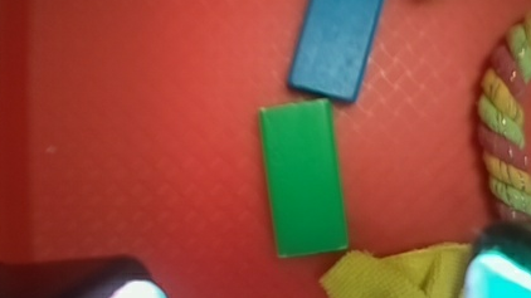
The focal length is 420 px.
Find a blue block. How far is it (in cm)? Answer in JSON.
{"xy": [341, 22], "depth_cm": 16.1}
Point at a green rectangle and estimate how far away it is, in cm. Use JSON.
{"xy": [303, 179], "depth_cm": 16.0}
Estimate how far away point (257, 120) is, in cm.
17.3
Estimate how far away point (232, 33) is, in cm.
17.2
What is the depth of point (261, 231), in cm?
17.3
